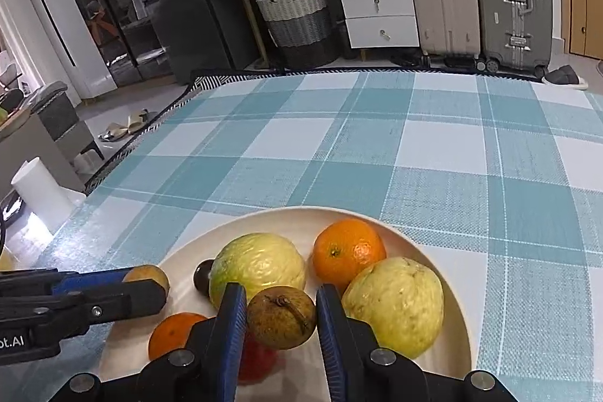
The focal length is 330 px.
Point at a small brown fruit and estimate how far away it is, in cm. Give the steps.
Pixel: (280, 314)
Endpoints: (281, 286), (281, 349)
Size in pixels = 349 − 286 = 63 px
True size ≈ 2.3 cm
Distance = focal length × true size / size in pixels = 330 × 2.3 / 63 = 12.0 cm
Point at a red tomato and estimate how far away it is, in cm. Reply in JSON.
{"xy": [259, 361], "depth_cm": 14.7}
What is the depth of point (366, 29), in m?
1.365
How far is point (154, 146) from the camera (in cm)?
40.7
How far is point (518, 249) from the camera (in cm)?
16.7
